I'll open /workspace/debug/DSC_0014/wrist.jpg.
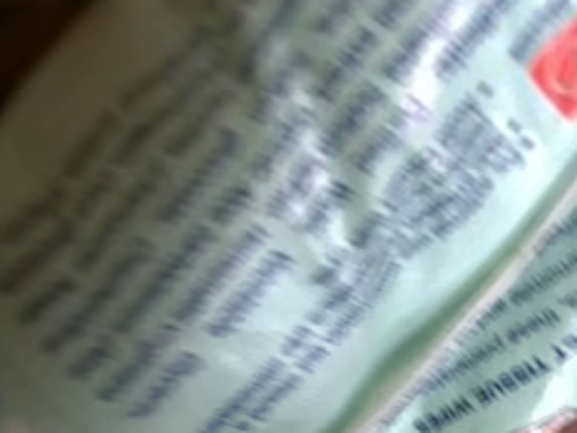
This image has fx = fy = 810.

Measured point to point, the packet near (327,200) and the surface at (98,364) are 22 mm apart.
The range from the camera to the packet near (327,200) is 63 mm.
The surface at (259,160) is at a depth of 61 mm.
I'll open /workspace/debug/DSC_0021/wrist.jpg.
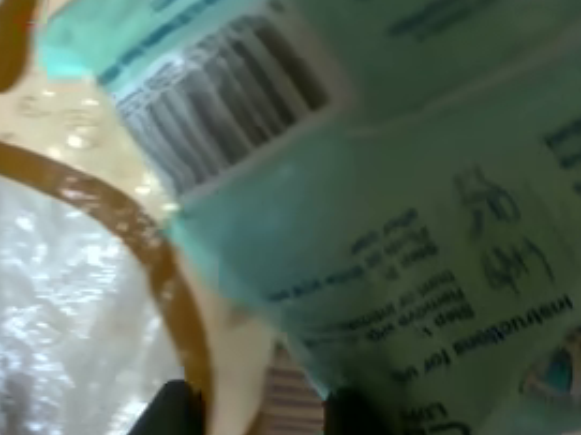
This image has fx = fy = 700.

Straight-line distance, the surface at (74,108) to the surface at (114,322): 36 mm.
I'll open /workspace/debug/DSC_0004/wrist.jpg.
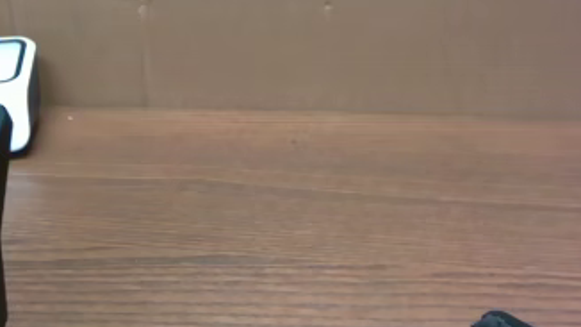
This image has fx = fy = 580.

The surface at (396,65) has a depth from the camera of 615 mm.
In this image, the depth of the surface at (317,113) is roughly 637 mm.
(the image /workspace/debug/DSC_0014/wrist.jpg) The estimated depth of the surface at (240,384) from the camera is 66 mm.
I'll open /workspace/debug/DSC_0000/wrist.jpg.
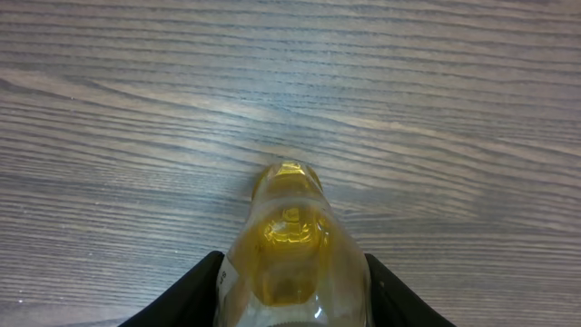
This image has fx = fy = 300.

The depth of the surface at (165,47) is 210 mm.
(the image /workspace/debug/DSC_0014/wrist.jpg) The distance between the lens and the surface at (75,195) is 64 mm.
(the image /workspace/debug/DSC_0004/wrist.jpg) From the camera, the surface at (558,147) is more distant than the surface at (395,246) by 146 mm.
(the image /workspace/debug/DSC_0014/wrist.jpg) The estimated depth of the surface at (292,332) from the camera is 65 mm.
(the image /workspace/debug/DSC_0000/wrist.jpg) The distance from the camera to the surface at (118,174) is 211 mm.
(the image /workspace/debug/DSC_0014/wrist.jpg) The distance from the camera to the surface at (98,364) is 64 mm.
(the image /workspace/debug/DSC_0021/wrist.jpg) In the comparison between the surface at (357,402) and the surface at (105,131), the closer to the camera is the surface at (357,402).
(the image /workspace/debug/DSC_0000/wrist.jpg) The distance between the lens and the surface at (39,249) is 208 mm.
